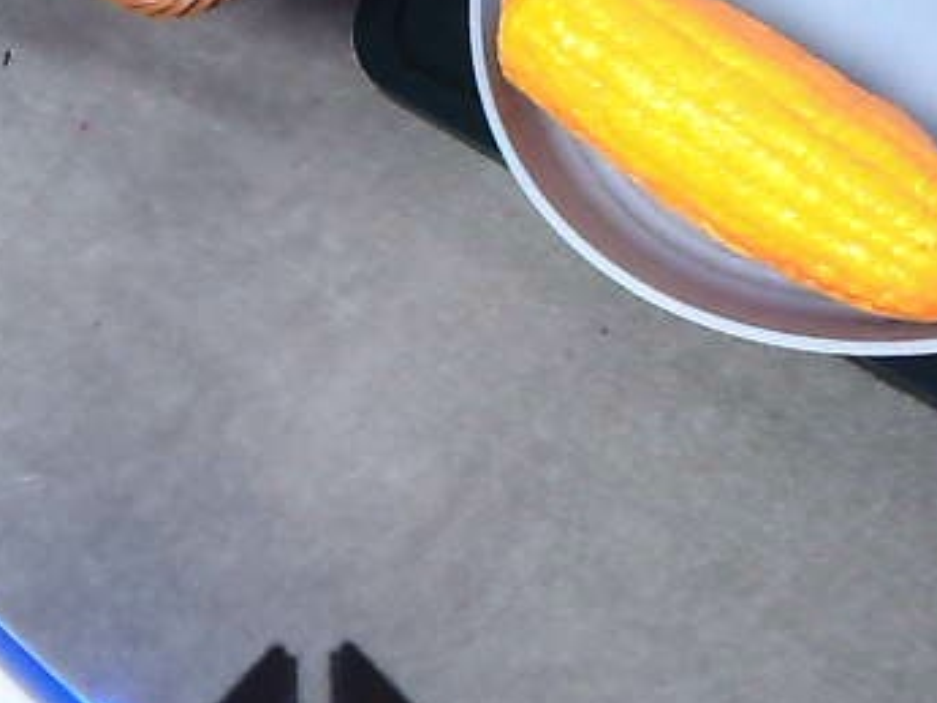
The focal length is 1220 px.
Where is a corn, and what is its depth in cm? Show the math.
Position in the image: (813, 175)
Endpoints: (706, 231), (816, 57)
Size in the image = √((816 - 706)² + (231 - 57)²) = 206 px
Physical size ≈ 4.5 cm
Distance from the camera = focal length × physical size / size in the image = 1220 × 4.5 / 206 = 26.7 cm
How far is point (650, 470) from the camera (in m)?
0.317
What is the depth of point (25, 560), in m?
0.387
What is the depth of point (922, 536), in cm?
28.9
